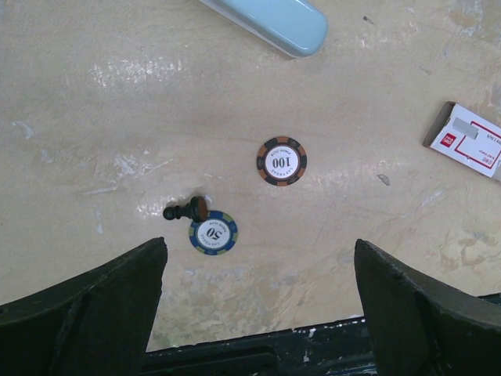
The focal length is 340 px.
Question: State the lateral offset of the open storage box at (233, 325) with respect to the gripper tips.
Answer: I can't spot any open storage box.

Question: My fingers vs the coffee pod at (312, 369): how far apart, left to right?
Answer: I'd need a view that shows the coffee pod, and this one doesn't.

Question: Is the black pawn at (185, 210) sitting left or right of the fingertips?
Answer: Left

Question: Where in the image can you see the red-and-white staple box?
Answer: (489, 150)

